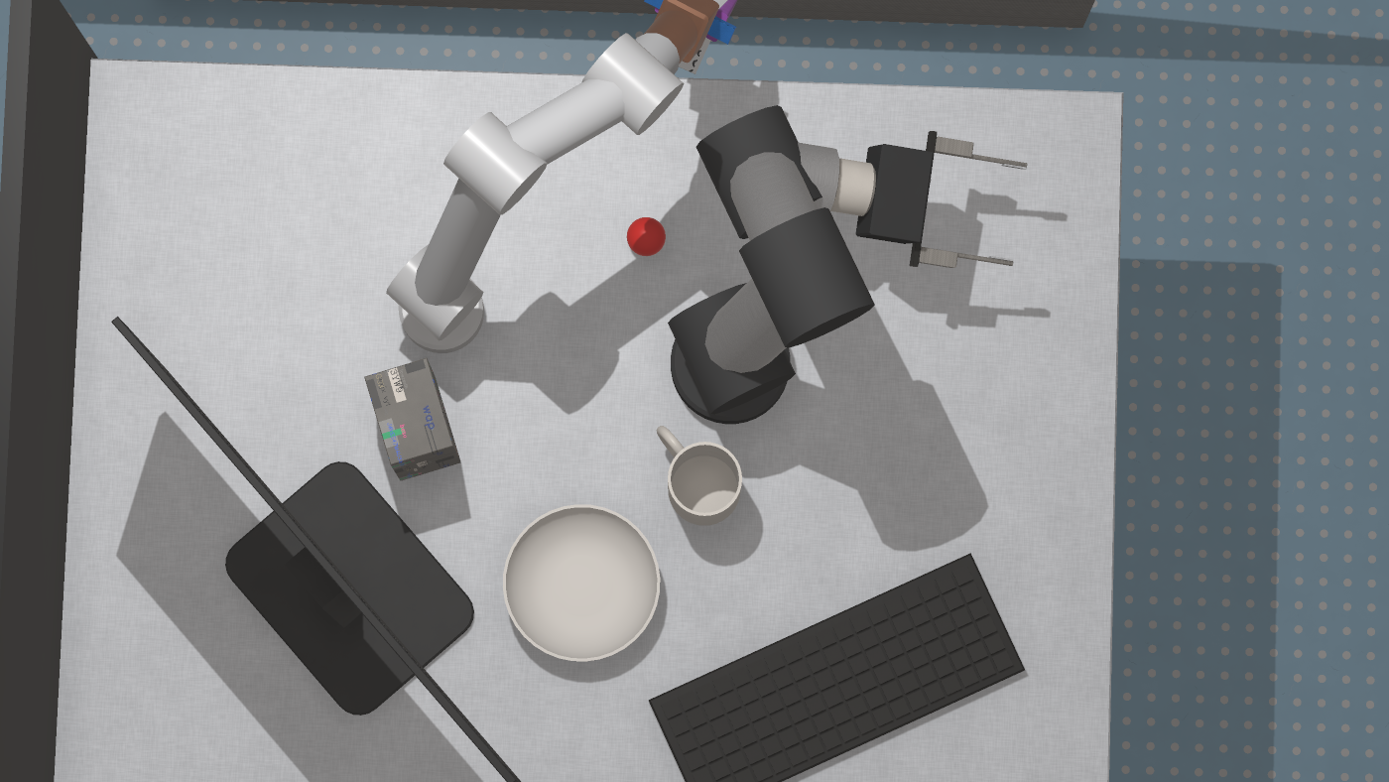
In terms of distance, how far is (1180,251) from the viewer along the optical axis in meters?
5.019

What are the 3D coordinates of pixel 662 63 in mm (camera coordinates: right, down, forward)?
(-30, -307, 4040)

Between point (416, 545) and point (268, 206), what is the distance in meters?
0.381

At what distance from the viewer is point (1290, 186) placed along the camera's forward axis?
502.9 centimetres

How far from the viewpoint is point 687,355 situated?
4248 mm

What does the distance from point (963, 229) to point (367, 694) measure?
769 millimetres

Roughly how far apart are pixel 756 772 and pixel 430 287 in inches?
23.33

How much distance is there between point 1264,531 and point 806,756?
87.5 cm

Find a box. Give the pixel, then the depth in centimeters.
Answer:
[412, 419], 422.8 centimeters

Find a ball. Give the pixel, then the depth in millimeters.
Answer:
[646,236], 4366 millimeters

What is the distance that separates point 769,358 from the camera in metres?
4.168

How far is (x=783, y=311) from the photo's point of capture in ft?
13.052

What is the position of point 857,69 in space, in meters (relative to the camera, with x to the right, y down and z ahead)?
(0.191, -0.376, 5.044)

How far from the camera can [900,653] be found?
4337 millimetres

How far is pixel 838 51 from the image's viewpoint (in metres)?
5.047

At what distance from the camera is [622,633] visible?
14.227 ft
